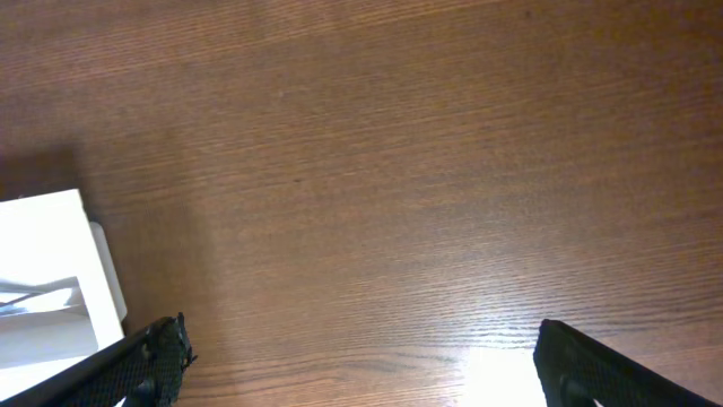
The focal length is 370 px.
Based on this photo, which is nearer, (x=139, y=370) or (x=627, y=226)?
(x=139, y=370)

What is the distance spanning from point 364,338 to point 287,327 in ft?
0.21

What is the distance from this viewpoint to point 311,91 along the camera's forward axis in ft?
0.91

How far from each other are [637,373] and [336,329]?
259 mm

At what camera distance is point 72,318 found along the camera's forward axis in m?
0.30

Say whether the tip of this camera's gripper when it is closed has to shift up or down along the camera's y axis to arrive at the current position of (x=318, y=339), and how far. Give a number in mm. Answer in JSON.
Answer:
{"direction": "down", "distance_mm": 79}

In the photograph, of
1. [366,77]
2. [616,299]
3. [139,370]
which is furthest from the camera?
[616,299]

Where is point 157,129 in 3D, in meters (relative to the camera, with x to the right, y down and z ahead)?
(-0.155, -0.056, 0.281)

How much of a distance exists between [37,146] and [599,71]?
435 millimetres

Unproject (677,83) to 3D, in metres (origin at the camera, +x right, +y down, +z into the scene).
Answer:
(0.240, -0.089, 0.273)

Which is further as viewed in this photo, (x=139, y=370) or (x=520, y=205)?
(x=520, y=205)

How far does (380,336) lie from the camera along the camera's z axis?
0.30 metres

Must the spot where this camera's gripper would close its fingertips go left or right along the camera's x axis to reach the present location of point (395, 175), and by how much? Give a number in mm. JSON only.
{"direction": "right", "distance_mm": 30}

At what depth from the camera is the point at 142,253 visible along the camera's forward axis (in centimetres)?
29.5

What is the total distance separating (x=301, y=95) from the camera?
0.28 m

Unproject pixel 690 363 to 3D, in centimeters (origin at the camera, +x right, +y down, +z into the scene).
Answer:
(27.8, 13.5, 30.4)

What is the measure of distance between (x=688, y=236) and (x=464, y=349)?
7.85 inches

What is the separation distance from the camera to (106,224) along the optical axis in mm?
292

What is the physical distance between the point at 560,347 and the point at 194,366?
12.20 inches

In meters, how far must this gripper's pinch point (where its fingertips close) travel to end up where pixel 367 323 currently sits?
0.22

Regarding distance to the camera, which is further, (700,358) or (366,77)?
(700,358)

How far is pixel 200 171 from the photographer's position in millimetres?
285

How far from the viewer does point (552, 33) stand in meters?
0.27

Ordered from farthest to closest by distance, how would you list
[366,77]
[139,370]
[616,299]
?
[616,299], [366,77], [139,370]

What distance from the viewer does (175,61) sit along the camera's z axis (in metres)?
0.27

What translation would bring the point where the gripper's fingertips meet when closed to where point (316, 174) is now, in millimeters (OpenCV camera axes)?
(-32, -56, 190)

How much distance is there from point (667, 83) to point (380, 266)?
10.15 inches
